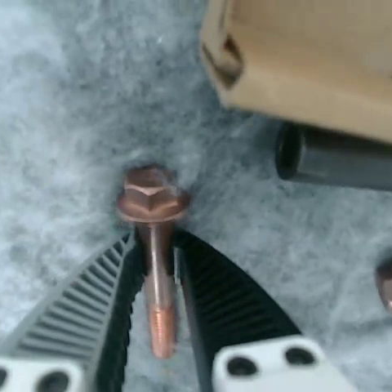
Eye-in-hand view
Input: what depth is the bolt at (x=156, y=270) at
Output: 12.0 centimeters
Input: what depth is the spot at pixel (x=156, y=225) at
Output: 11.3 centimeters
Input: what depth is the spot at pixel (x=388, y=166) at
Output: 10.6 centimeters
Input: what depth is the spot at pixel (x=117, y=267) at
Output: 10.8 centimeters
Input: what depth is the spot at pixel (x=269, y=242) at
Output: 12.9 centimeters
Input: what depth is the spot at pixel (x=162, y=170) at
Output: 11.5 centimeters
